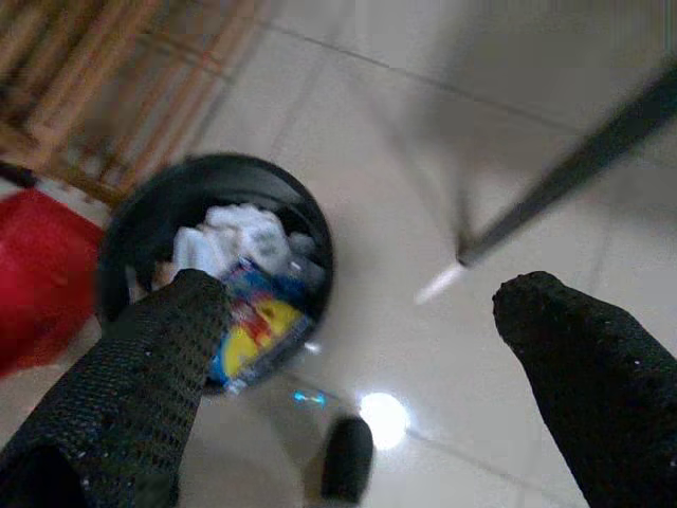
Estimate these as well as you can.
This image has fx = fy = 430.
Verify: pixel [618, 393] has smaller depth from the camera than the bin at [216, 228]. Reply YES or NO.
YES
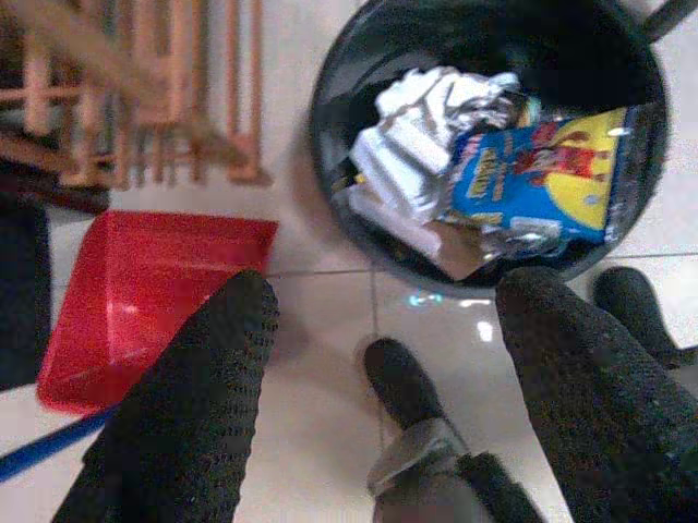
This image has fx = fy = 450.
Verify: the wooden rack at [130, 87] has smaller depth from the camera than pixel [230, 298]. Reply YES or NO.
NO
